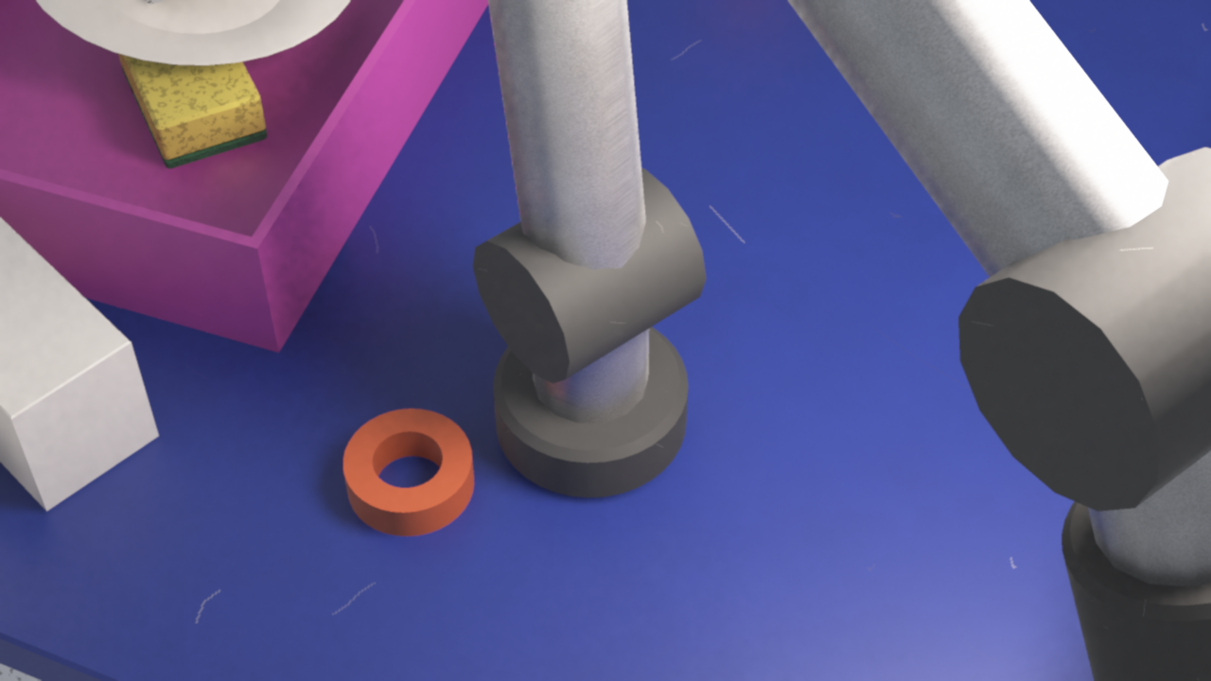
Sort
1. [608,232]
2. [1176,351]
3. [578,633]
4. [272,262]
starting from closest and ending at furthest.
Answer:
[1176,351] < [608,232] < [578,633] < [272,262]

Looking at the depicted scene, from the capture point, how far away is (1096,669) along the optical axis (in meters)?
0.574

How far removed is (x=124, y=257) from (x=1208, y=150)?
576 millimetres

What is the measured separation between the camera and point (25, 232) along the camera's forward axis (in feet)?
3.126

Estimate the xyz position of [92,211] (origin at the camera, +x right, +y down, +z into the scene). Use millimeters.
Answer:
(-242, -61, 920)

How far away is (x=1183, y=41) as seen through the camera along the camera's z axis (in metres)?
1.098

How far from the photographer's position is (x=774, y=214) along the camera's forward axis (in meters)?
1.013

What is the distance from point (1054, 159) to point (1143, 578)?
0.123 metres

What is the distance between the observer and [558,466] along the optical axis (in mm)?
879

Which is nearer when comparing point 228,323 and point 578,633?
point 578,633

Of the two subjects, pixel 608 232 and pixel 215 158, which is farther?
pixel 215 158

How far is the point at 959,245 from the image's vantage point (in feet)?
3.275

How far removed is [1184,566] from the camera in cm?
52.8

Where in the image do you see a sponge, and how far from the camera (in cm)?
(196, 108), 101.5 cm

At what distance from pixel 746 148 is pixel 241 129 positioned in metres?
0.268

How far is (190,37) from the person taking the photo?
1038 millimetres

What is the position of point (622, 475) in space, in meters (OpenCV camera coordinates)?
(0.007, 0.061, 0.884)

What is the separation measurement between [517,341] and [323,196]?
165 millimetres
